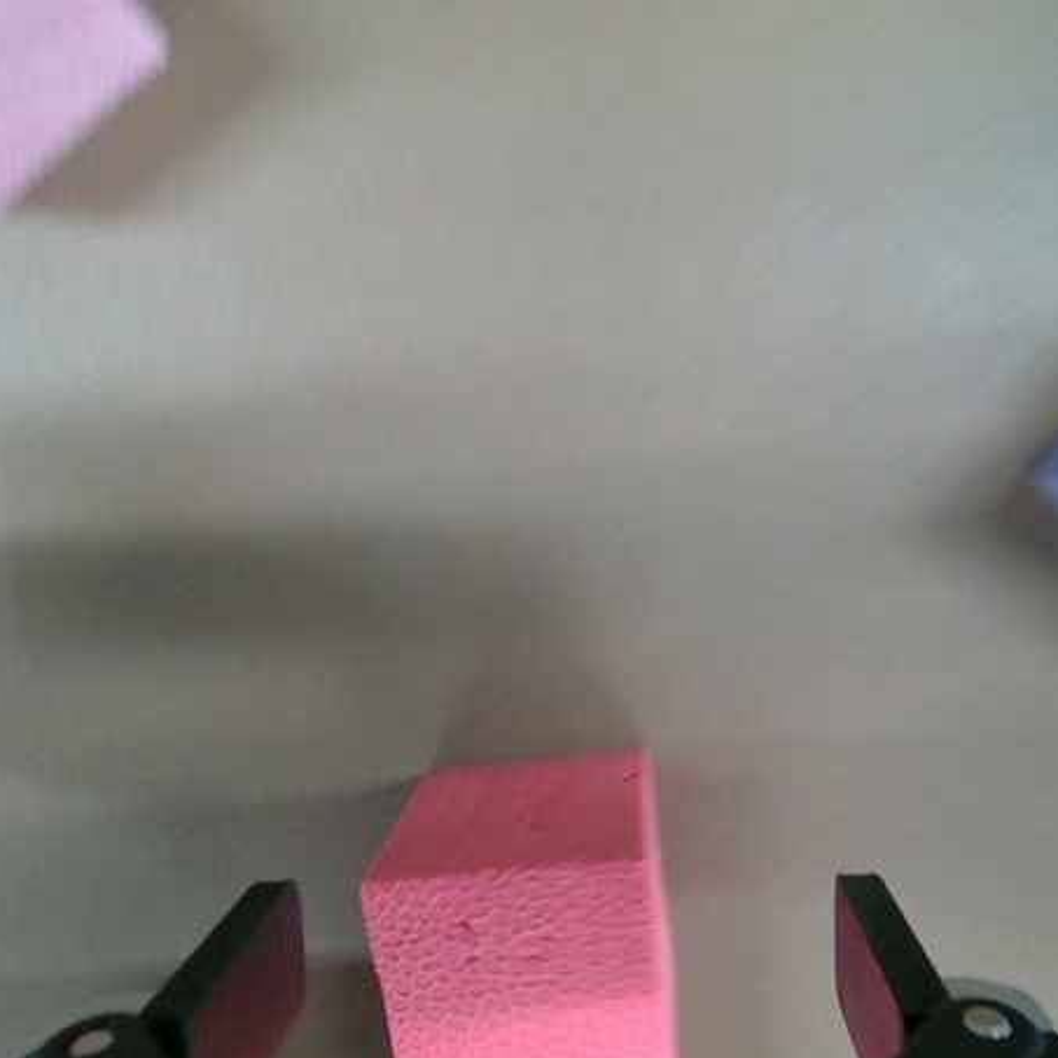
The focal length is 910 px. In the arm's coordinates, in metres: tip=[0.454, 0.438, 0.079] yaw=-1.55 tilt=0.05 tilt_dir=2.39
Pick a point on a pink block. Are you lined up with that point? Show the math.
Pink block: at (517, 921)
Where the gripper would land: (584, 807)
Offset right in the picture ≈ -0.013 m
Offset up in the picture ≈ -0.018 m
Picture right, in the arm's axes = (cos(yaw), sin(yaw)) = (cos(-1.55), sin(-1.55)) = (0.021, -1.000)
Picture up, in the arm's axes = (-sin(yaw), cos(yaw)) = (1.000, 0.021)
Move = offset right * picture right + offset up * picture up = -0.013 * (0.021, -1.000) + (-0.018) * (1.000, 0.021) = (-0.018, 0.013) m
Goal = tip + move = (0.454, 0.438) + (-0.018, 0.013) = (0.436, 0.451) m
Length of the move = sqrt((-0.018)^2 + 0.013^2) = 0.022 m
Lined up (within 0.02 m)? 0.022 >= 0.02, so no
